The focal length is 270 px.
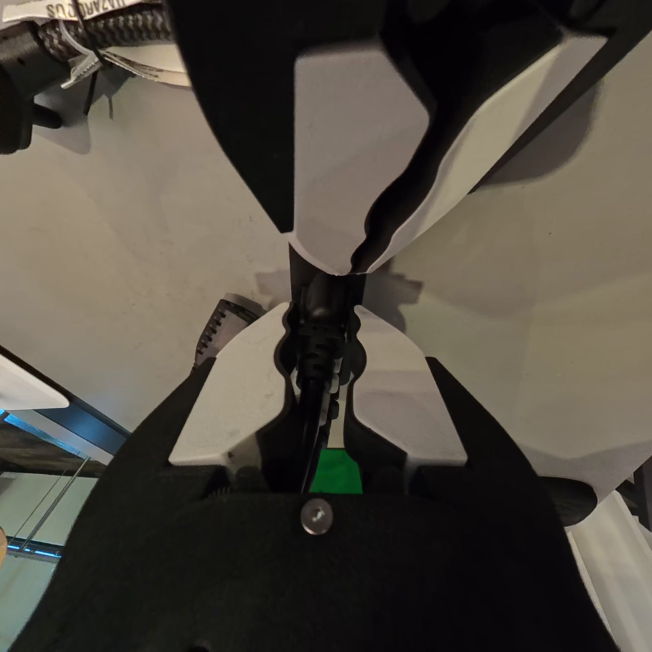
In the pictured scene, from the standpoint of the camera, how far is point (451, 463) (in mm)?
62

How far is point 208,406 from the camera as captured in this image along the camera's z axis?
7.6cm

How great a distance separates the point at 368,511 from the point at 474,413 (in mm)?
41

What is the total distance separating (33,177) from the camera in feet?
0.485

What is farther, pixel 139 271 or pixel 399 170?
pixel 139 271

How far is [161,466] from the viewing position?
62 millimetres

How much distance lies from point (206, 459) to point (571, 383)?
24.5 cm

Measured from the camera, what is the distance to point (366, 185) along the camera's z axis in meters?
0.064

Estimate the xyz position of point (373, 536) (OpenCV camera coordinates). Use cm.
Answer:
(0.8, 3.6, 4.7)

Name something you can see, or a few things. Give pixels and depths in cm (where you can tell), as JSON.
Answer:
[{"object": "smooth black cord", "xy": [310, 423]}, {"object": "grey plug", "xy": [222, 328], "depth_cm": 17.1}, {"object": "pale table", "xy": [123, 229], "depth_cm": 16.2}, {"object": "black plug", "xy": [319, 317], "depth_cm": 12.2}]

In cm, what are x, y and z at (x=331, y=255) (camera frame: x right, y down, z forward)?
(0.2, -2.3, 9.1)

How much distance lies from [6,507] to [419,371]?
5.274 meters

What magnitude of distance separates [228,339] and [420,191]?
0.450ft

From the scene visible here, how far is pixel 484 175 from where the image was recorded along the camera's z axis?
0.079 meters

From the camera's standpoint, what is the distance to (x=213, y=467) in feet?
0.203

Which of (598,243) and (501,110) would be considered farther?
(598,243)

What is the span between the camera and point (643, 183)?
0.371ft

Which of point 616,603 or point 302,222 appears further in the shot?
point 616,603
